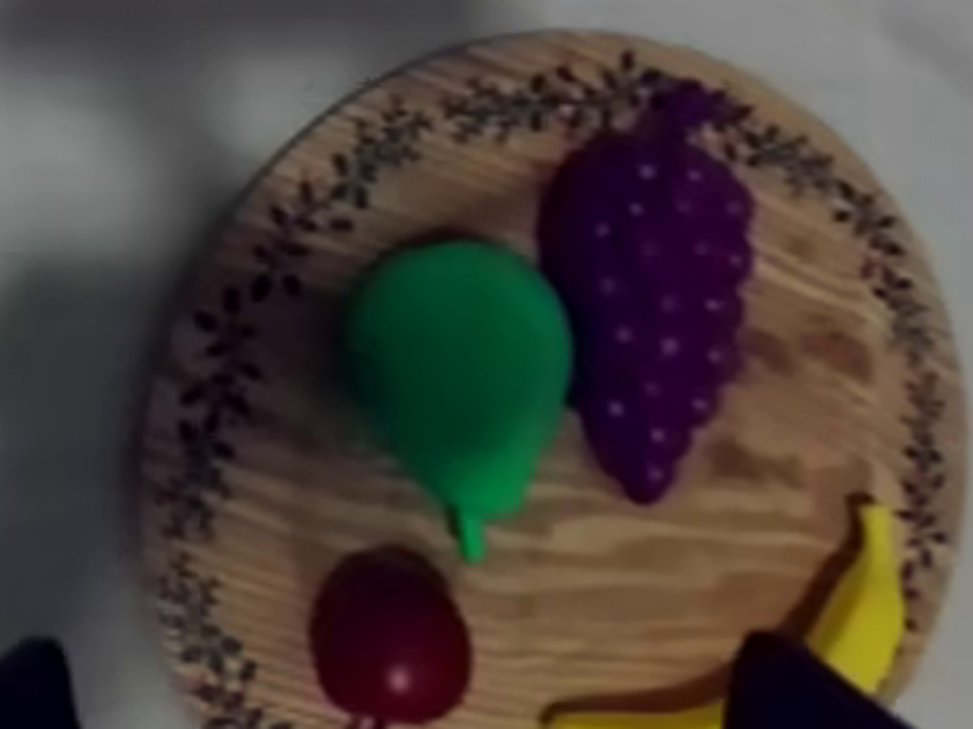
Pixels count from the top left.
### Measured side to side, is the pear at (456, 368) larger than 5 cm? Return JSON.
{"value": true}

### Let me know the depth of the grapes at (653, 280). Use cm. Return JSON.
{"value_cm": 29.9}

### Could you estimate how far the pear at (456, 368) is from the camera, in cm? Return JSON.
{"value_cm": 28.8}

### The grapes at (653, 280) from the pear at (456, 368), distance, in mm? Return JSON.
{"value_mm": 63}

